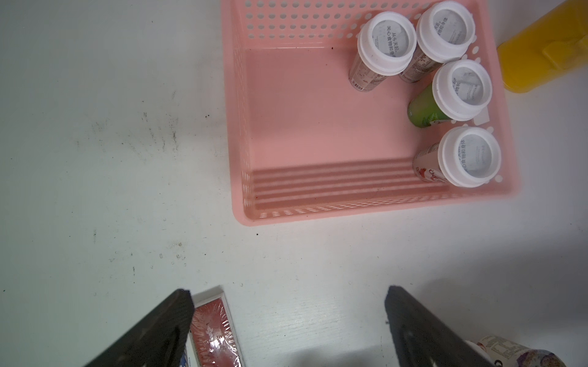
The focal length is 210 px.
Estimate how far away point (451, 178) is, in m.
0.252
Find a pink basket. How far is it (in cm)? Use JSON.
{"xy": [325, 143], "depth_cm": 31.2}
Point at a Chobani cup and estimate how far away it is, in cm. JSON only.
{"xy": [386, 40], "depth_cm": 26.1}
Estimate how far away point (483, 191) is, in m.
0.253
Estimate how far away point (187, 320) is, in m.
0.092
